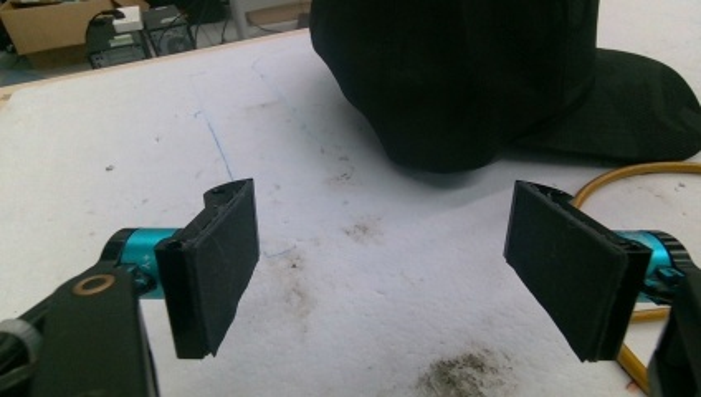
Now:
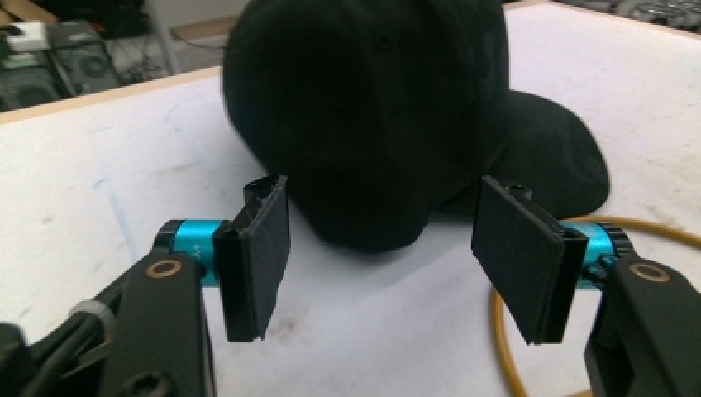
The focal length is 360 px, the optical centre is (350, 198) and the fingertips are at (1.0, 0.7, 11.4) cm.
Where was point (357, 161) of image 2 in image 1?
[437, 79]
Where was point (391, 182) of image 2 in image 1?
[467, 103]
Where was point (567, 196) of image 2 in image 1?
[654, 141]
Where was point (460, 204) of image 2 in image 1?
[535, 138]
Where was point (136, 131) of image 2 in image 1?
[227, 77]
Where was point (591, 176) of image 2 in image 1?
[684, 125]
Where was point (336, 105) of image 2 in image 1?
[421, 25]
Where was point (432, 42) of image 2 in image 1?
out of view
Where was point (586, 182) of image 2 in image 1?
[677, 130]
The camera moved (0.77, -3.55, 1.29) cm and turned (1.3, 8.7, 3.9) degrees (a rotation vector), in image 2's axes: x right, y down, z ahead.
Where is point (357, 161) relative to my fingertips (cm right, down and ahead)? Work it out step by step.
Same point in image 1: (437, 79)
Lens distortion: small
Corrected for the turn = (437, 79) rotated by (-1.3, -8.7, -3.9) degrees = (373, 87)
Parallax in y = 87 - 161 = -74 px
Pixels from centre = 87 - 198 = -111 px
Depth = (focal length * move down - pixels from centre * move ahead) / parallax = (360 * (-3.55) - (-111) * 1.29) / (-74) = (-1278 - (-143.19)) / (-74) = -1134.81 / (-74) = 15.3 cm
Right of the camera = (x - centre x) * depth / focal length = (357 - 350) * 15.3 / 360 = 0.3 cm
Down from the camera = (y - centre y) * depth / focal length = (161 - 198) * 15.3 / 360 = -1.6 cm
Offset = (right, down, depth) - fingertips = (0.3, -1.6, 15.3) - (1.0, 0.7, 11.4) = (-0.7, -2.3, 3.9) cm
Between the fingers? no
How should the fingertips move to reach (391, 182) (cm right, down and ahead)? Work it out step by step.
Same point in image 1: (467, 103)
Lens distortion: small
Corrected for the turn = (467, 103) rotated by (-1.3, -8.7, -3.9) degrees = (402, 109)
Parallax in y = 109 - 182 = -73 px
Pixels from centre = 109 - 198 = -89 px
Depth = (focal length * move down - pixels from centre * move ahead) / parallax = (360 * (-3.55) - (-89) * 1.29) / (-73) = (-1278 - (-114.81)) / (-73) = -1163.19 / (-73) = 15.9 cm
Right of the camera = (x - centre x) * depth / focal length = (391 - 350) * 15.9 / 360 = 1.8 cm
Down from the camera = (y - centre y) * depth / focal length = (182 - 198) * 15.9 / 360 = -0.7 cm
Offset = (right, down, depth) - fingertips = (1.8, -0.7, 15.9) - (1.0, 0.7, 11.4) = (0.8, -1.4, 4.5) cm
Between the fingers? no
